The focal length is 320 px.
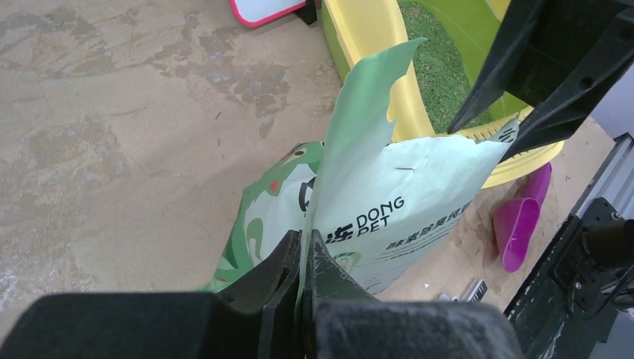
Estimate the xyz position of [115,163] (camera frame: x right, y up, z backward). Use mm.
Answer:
(-216, 20, -333)

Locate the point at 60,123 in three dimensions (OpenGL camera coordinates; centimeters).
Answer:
(-27.2, 6.1, -33.0)

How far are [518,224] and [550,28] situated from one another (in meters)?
0.278

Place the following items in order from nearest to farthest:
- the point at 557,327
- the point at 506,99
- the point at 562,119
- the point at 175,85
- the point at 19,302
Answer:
the point at 562,119 → the point at 19,302 → the point at 175,85 → the point at 557,327 → the point at 506,99

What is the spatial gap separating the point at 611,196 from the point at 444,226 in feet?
1.785

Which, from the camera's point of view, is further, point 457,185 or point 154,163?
point 154,163

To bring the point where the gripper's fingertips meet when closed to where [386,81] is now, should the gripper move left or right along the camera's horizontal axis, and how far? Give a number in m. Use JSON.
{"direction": "right", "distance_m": 0.036}

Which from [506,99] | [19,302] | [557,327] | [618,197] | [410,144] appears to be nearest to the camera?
[410,144]

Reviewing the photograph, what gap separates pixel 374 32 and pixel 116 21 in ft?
1.028

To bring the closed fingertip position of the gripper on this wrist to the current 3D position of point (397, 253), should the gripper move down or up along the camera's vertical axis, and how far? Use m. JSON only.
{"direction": "down", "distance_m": 0.020}

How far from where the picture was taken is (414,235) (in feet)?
0.648

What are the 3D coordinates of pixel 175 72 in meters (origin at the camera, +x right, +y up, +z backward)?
(-0.179, 0.134, -0.389)

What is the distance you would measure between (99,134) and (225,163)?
13.3 cm

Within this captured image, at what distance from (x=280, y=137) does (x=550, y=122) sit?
27.6 centimetres

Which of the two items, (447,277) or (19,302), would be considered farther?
(447,277)

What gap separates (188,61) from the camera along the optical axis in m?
0.399

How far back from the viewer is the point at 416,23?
0.542 metres

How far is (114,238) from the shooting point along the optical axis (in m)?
0.309

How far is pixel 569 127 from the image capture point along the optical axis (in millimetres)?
264

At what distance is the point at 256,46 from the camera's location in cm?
43.8

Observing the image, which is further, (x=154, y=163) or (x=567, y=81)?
(x=154, y=163)

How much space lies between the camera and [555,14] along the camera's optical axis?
23.1 centimetres

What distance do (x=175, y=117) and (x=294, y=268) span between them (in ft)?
1.096

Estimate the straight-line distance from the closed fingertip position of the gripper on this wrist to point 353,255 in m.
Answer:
0.040

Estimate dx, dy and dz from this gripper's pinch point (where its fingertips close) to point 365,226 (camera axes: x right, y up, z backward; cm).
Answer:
(3.0, 0.2, -1.8)

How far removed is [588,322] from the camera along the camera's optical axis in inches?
17.12

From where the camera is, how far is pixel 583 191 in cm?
54.0
